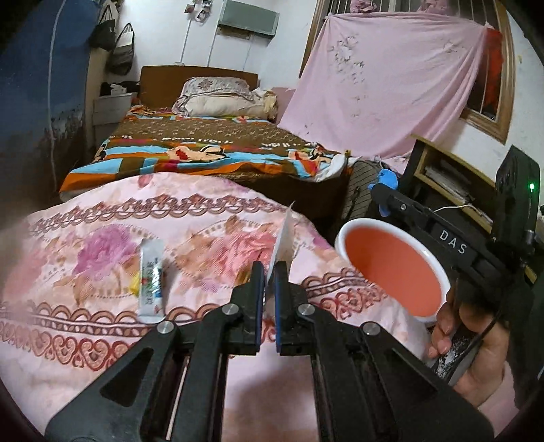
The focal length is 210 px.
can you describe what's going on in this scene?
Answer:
a dark gripper is reaching over a table with a patterned cloth, where a small packet and a round basin are sitting. a hand is holding a black device on the right, and there's a bed at the back of the room.
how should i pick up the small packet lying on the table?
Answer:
pinch it gently by the edges
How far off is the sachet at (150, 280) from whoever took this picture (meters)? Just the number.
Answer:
0.149
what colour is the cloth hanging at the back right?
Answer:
light pink
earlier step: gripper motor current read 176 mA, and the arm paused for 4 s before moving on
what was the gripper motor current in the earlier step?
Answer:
176 mA
